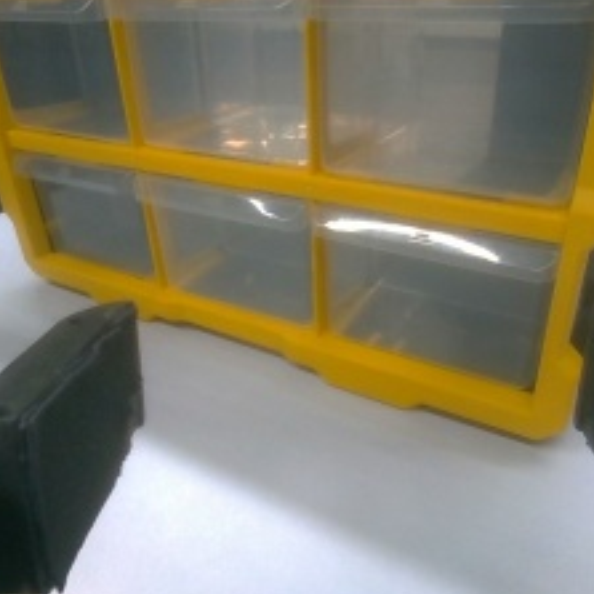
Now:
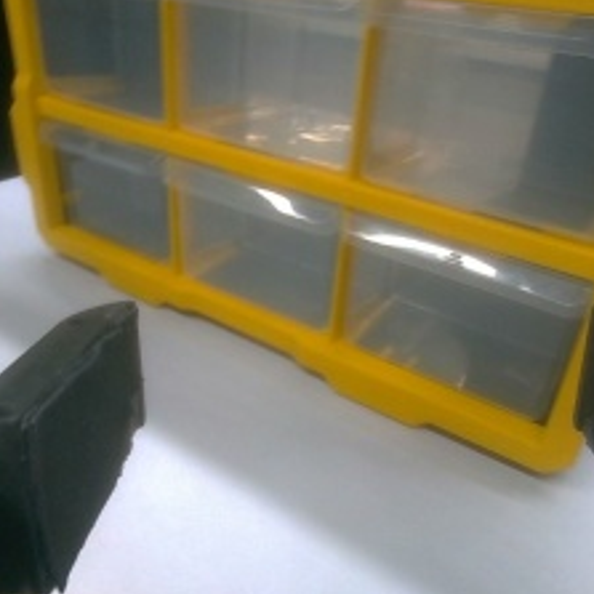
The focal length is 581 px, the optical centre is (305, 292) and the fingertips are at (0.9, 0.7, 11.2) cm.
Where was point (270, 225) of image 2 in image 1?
[245, 227]
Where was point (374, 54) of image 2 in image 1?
[317, 47]
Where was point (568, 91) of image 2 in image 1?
[513, 60]
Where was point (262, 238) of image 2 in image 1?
[240, 241]
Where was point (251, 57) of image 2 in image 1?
[210, 65]
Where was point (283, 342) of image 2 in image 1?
[272, 341]
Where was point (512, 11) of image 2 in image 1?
out of view
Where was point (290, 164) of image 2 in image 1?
[254, 166]
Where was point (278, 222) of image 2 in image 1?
[252, 224]
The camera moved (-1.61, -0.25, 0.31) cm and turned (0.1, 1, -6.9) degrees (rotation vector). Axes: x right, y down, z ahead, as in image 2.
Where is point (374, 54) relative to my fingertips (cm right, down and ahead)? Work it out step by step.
Same point in image 1: (317, 47)
Lens distortion: small
Corrected for the turn = (317, 47) rotated by (-0.1, -1, 6.9) degrees = (336, 51)
Disparity in x = 336 - 374 = -38 px
Pixels from centre = 336 - 305 = 31 px
Depth = (focal length * move right - pixels from centre * move ahead) / disparity = (581 * (-1.61) - 31 * 0.31) / (-38) = (-935.41 - 9.61) / (-38) = -945.02 / (-38) = 24.9 cm
Right of the camera = (x - centre x) * depth / focal length = (374 - 305) * 24.9 / 581 = 3.0 cm
Down from the camera = (y - centre y) * depth / focal length = (54 - 292) * 24.9 / 581 = -10.2 cm
From the fingertips = (right, down, depth) - fingertips = (3.0, -10.2, 24.9) - (0.9, 0.7, 11.2) = (2.1, -10.9, 13.7) cm
Between the fingers? no
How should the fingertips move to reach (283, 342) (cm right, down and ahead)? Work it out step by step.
Same point in image 1: (272, 341)
Lens distortion: small
Corrected for the turn = (272, 341) rotated by (-0.1, -1, 6.9) degrees = (256, 337)
Disparity in x = 256 - 283 = -27 px
Pixels from centre = 256 - 305 = -49 px
Depth = (focal length * move right - pixels from centre * move ahead) / disparity = (581 * (-1.61) - (-49) * 0.31) / (-27) = (-935.41 - (-15.19)) / (-27) = -920.22 / (-27) = 34.1 cm
Right of the camera = (x - centre x) * depth / focal length = (283 - 305) * 34.1 / 581 = -1.3 cm
Down from the camera = (y - centre y) * depth / focal length = (342 - 292) * 34.1 / 581 = 2.9 cm
From the fingertips = (right, down, depth) - fingertips = (-1.3, 2.9, 34.1) - (0.9, 0.7, 11.2) = (-2.2, 2.2, 22.9) cm
Between the fingers? no
